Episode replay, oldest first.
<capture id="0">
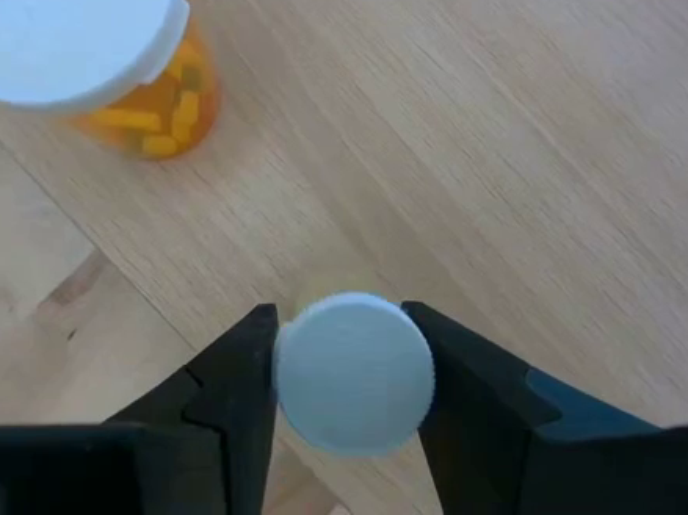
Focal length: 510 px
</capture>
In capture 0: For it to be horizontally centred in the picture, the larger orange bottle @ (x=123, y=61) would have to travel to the right.
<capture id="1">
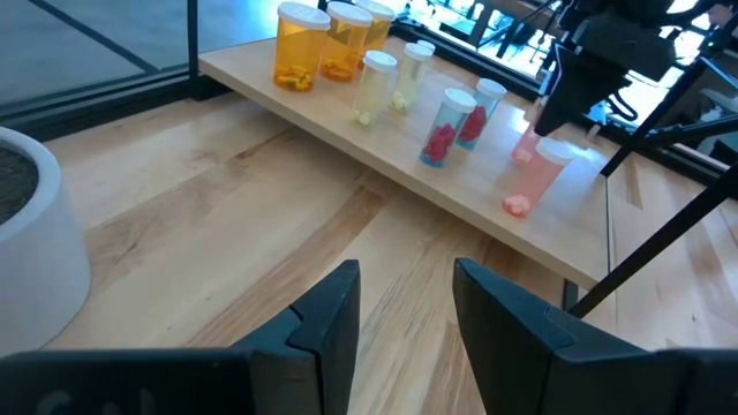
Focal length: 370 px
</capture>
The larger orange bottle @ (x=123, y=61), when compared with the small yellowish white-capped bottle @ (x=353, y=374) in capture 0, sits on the left.
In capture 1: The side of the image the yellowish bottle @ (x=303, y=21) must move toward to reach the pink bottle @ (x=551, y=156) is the right.
